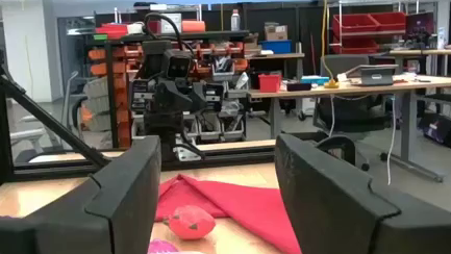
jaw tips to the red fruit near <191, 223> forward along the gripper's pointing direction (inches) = 11.0
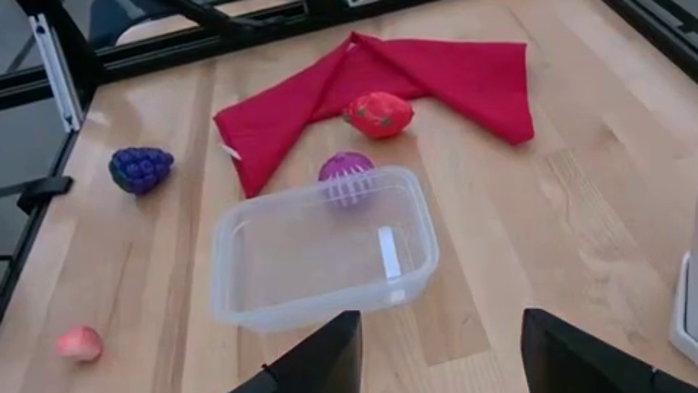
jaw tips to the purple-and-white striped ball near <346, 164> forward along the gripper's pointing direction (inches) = 12.9
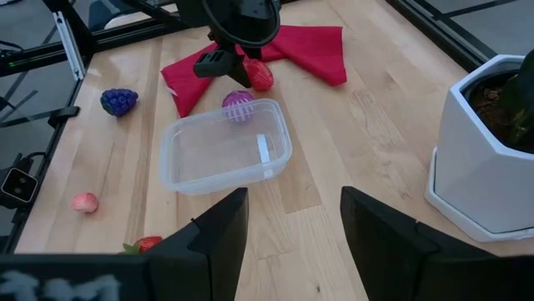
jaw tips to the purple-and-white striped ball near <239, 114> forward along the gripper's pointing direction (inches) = 12.2
